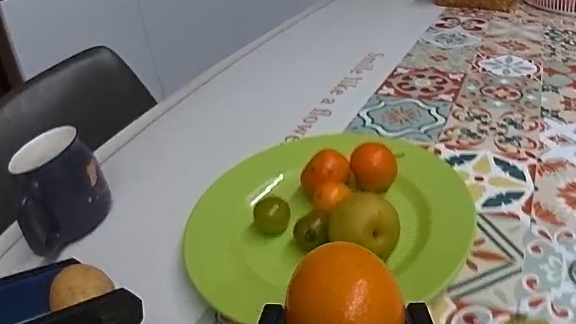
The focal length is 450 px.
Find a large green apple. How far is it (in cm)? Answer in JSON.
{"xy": [363, 219], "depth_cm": 28.3}
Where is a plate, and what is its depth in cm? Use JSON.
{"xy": [239, 268], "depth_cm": 31.2}
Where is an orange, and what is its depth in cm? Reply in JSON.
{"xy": [343, 300], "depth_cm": 10.4}
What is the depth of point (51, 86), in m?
0.50
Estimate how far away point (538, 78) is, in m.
0.54
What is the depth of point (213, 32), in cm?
132.0
